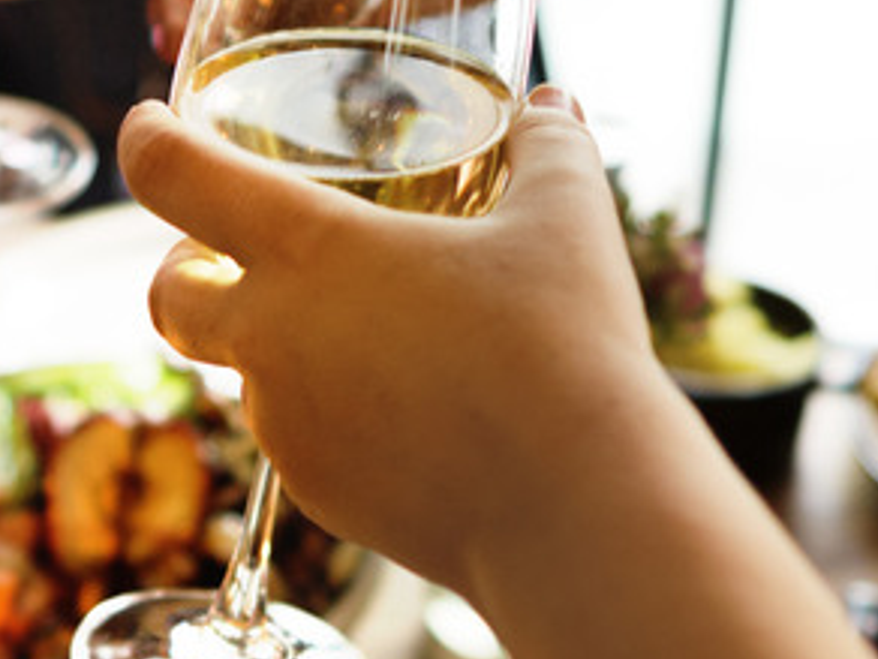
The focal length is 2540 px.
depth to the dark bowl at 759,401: 797 millimetres
